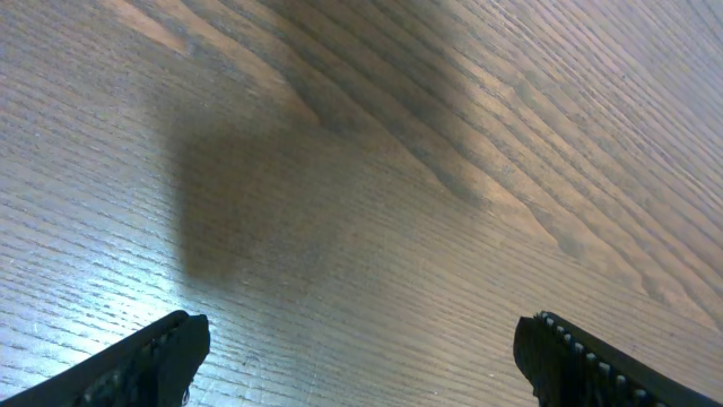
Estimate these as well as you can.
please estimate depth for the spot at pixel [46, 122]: 0.136 meters
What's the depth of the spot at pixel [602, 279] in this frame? 0.235 meters
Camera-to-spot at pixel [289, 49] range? 0.164 meters
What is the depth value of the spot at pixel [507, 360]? 0.212 meters
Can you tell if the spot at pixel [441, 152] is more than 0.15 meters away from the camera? Yes
